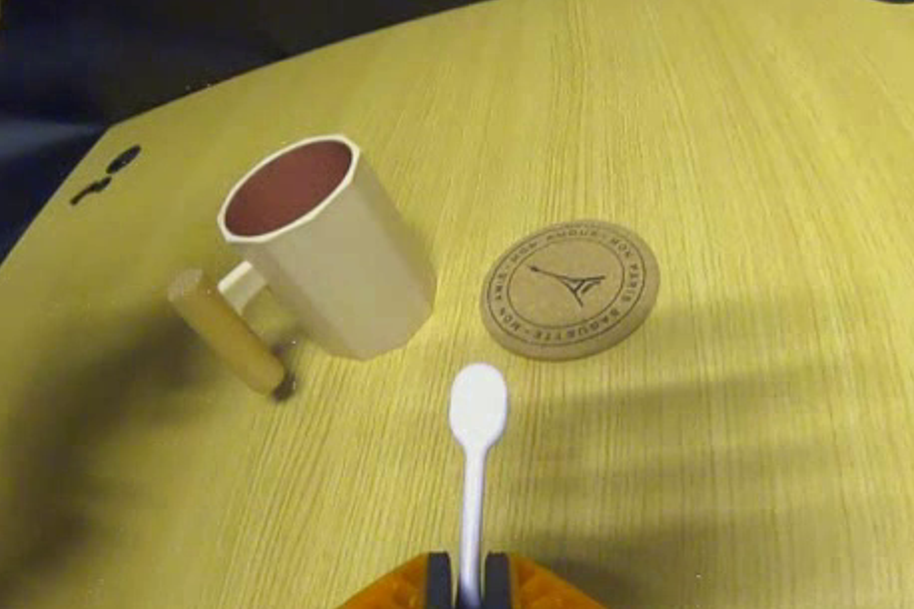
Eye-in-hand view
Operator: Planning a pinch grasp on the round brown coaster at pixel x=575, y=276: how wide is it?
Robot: Roughly 91 mm.
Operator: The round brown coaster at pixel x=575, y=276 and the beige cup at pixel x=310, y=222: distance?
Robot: Roughly 137 mm.
